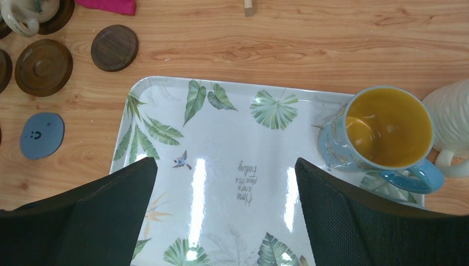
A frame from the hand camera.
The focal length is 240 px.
**With the camera held level facing north, which way from centre lies the dark brown coaster seen at 114,46, west or east?**
west

**For the shortest reach from an image edge to the dark brown coaster seen at 114,46, should the arm enter from the left or right edge?**
left

